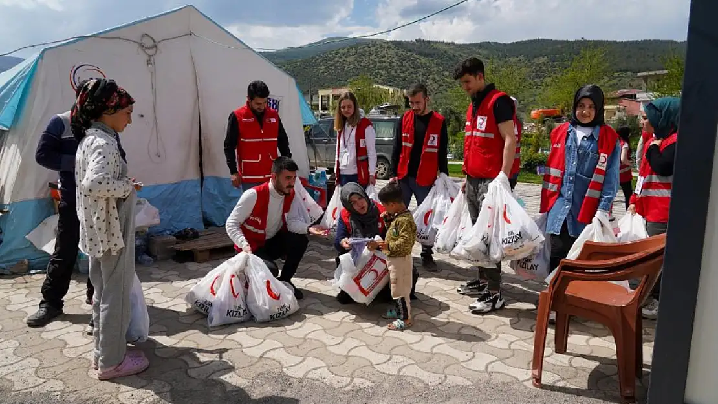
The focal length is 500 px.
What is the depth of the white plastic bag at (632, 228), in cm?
363.3
